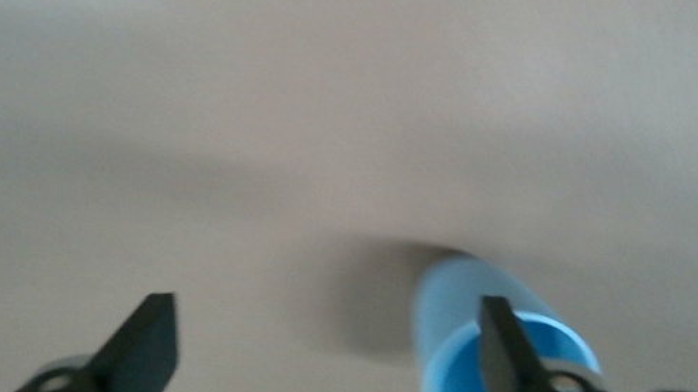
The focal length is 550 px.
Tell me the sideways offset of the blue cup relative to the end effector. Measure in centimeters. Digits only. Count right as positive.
5.6
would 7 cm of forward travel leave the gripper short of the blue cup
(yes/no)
yes
